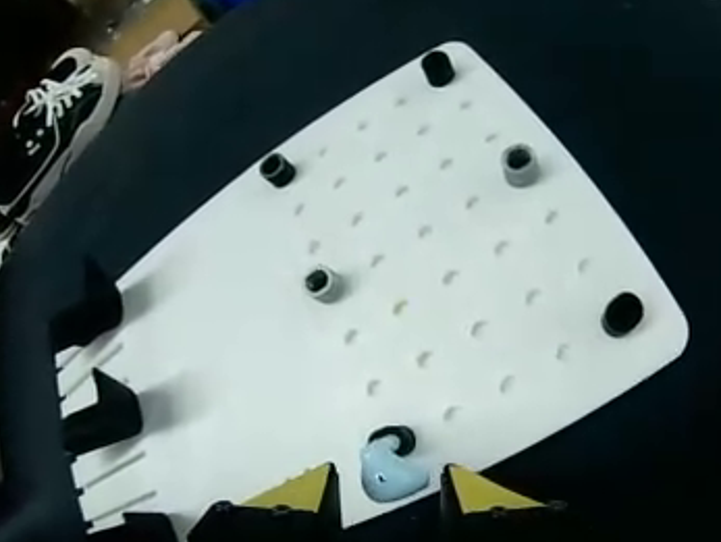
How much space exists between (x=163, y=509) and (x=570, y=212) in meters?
0.209

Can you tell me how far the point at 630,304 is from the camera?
0.353 ft

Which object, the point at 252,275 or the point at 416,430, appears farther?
the point at 252,275

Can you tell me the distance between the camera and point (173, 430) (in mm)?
174

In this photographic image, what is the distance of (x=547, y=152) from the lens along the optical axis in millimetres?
143

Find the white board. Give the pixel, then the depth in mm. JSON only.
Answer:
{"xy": [424, 300], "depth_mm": 145}

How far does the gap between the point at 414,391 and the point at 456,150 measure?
89mm

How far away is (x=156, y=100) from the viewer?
28.9 cm

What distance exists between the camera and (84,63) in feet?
1.893

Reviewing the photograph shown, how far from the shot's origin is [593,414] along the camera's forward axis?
11.5 centimetres

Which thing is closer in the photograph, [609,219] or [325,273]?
[609,219]

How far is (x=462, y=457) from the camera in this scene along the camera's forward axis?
12.3 cm

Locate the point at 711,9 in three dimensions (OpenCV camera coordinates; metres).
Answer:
(0.169, -0.137, 0.135)

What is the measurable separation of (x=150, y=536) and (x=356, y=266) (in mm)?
142

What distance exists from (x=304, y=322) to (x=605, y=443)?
0.370ft

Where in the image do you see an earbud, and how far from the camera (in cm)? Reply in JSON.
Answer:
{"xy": [387, 468], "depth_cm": 9.9}

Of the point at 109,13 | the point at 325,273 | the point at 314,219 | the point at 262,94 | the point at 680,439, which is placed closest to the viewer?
the point at 680,439

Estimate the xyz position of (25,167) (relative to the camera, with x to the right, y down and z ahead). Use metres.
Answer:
(-0.512, -0.168, 0.514)

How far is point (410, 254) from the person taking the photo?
0.152 m
